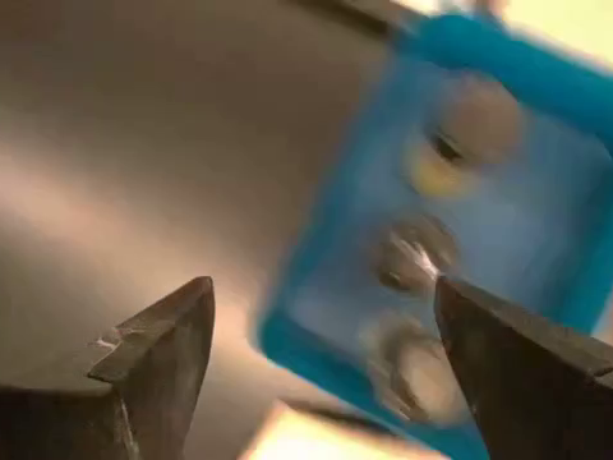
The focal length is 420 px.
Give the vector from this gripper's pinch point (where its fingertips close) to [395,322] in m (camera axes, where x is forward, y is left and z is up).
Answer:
(0.201, -0.058, -0.050)

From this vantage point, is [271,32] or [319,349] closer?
[319,349]

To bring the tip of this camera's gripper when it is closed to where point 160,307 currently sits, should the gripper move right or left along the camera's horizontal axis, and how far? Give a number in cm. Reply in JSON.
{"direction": "left", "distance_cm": 3.8}

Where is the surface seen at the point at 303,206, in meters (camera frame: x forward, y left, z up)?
(0.326, 0.003, 0.018)

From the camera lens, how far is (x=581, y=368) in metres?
0.062

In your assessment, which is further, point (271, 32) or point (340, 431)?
point (271, 32)

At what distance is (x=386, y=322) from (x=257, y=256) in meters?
0.110

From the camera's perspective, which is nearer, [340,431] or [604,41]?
[340,431]

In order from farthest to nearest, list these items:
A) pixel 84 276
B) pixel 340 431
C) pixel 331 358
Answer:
pixel 84 276 > pixel 331 358 > pixel 340 431

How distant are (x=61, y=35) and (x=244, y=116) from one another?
7.18 inches

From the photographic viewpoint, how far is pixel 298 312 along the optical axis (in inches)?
12.50

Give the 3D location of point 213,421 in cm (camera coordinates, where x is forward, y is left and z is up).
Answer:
(31.8, 7.1, -14.7)

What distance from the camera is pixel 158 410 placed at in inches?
2.82

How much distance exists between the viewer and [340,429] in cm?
28.9

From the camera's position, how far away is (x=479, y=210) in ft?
1.030

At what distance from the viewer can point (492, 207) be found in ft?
1.028

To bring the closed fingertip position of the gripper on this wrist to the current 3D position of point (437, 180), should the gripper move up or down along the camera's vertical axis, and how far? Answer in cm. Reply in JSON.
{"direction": "up", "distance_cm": 5.5}

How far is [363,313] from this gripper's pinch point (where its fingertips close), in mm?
212

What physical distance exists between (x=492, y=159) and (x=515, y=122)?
1.36 inches

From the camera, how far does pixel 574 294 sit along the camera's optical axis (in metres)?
0.287

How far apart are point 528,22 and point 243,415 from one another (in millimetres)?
375

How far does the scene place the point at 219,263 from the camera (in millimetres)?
328

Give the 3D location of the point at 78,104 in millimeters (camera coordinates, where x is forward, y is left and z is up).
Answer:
(348, 195, 108)

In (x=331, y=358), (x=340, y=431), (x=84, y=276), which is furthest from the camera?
(x=84, y=276)

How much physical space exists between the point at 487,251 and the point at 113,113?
1.049 feet

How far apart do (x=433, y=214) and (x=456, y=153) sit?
0.048 meters

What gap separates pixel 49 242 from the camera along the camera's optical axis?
34.0 centimetres
